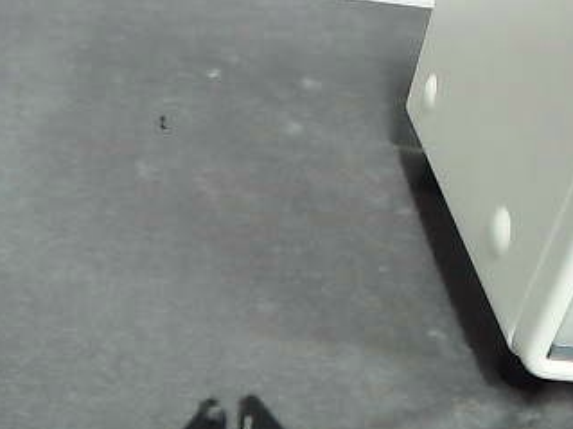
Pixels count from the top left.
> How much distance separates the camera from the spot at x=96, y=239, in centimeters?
34.5 cm
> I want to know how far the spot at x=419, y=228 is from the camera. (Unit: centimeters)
39.7 cm
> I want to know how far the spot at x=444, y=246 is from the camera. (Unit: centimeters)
38.7 cm
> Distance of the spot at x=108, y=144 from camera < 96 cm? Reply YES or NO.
YES
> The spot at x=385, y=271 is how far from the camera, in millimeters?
361 mm
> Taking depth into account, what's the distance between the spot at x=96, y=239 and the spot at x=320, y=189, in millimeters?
122 mm
